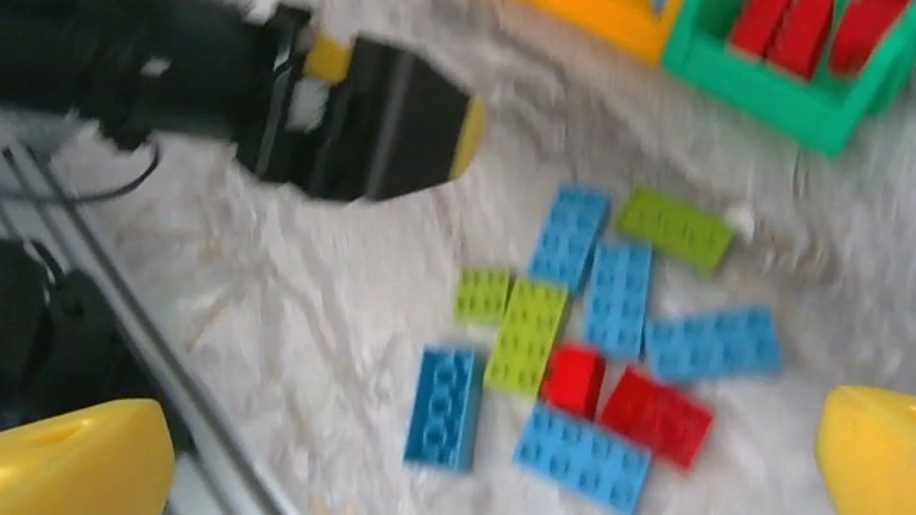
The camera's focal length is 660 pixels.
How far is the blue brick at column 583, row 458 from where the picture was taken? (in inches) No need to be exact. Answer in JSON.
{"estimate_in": 13}
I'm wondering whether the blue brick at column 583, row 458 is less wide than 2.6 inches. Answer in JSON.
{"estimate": true}
